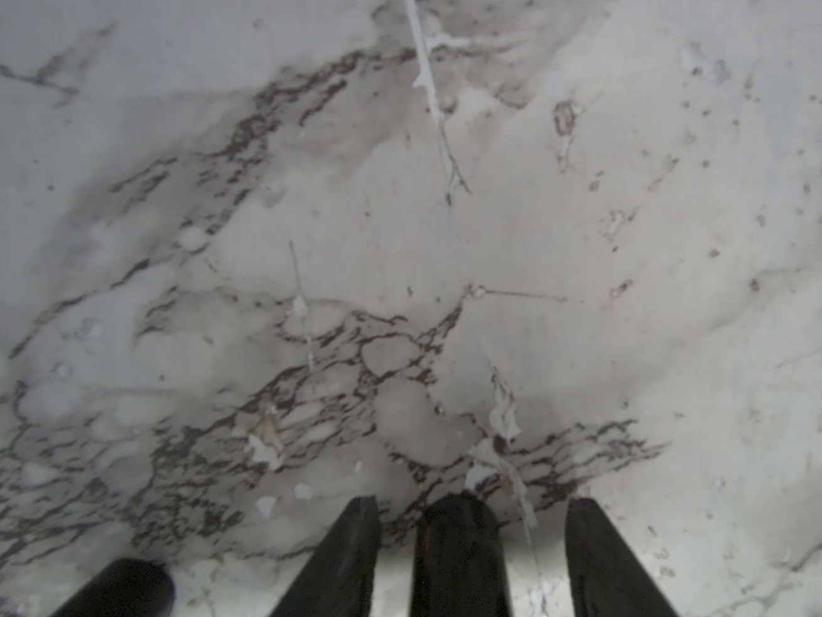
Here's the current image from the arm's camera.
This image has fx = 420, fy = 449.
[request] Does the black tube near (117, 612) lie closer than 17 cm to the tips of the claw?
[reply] Yes.
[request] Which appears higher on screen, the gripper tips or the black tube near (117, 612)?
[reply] The gripper tips.
